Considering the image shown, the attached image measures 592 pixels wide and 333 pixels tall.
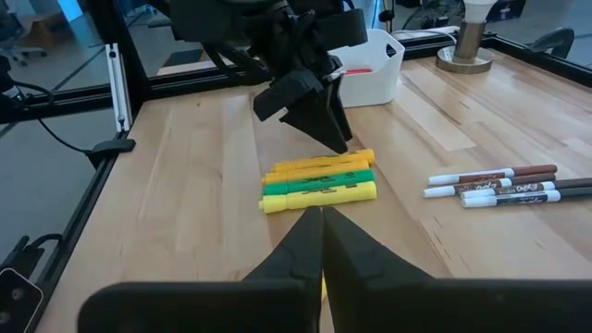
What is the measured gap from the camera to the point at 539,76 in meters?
0.506

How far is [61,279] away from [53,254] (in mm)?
34

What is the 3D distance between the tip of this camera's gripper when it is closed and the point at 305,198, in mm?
197

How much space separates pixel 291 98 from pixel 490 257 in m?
0.214

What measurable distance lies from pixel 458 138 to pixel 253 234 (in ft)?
0.949

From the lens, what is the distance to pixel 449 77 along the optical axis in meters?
0.533

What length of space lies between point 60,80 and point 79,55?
787mm

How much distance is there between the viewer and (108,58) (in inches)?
19.34

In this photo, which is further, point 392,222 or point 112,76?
point 112,76

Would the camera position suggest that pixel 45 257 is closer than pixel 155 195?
Yes

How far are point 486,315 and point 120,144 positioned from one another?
1.580 ft

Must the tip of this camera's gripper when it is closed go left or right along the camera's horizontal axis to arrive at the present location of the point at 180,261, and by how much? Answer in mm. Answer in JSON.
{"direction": "left", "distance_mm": 113}

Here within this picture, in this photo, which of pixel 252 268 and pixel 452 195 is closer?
pixel 252 268

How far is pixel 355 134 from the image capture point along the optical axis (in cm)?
41.3

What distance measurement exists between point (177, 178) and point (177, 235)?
0.096 meters

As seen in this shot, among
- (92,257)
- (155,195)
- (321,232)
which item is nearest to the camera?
(321,232)

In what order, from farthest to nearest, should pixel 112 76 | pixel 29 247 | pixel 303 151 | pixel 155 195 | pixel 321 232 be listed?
pixel 112 76, pixel 303 151, pixel 155 195, pixel 29 247, pixel 321 232

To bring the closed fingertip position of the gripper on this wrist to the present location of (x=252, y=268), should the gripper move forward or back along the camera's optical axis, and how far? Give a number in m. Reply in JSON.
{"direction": "forward", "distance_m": 0.153}

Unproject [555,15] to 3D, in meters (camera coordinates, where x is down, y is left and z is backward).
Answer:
(-1.785, -3.057, -3.463)

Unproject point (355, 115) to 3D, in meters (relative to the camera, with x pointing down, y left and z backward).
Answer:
(-0.081, -0.095, -0.456)

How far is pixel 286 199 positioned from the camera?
1.005ft

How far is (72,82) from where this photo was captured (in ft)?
9.617

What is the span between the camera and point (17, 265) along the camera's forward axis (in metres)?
0.239

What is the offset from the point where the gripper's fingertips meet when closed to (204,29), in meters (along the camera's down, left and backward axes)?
(-0.130, 0.081, -0.130)

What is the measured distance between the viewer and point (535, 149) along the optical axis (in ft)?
1.173

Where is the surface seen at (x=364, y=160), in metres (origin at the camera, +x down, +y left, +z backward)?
(-0.009, -0.081, -0.339)

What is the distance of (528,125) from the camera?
1.306ft
